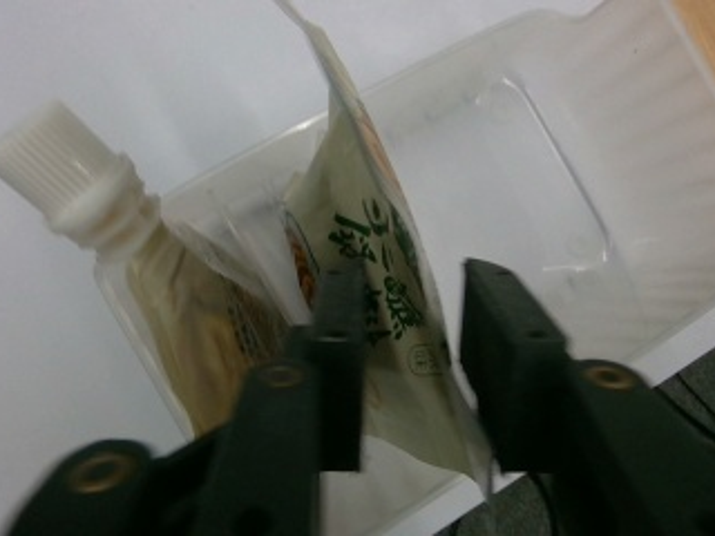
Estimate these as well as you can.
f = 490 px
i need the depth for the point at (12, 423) 234 millimeters from the camera.
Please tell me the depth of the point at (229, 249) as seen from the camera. About 247 millimeters from the camera.
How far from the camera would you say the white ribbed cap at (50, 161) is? 87 millimeters.
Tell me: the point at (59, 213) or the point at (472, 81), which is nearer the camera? The point at (59, 213), I think.
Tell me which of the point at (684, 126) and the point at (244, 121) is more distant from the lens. The point at (244, 121).
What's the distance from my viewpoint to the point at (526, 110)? Close to 271 millimeters.
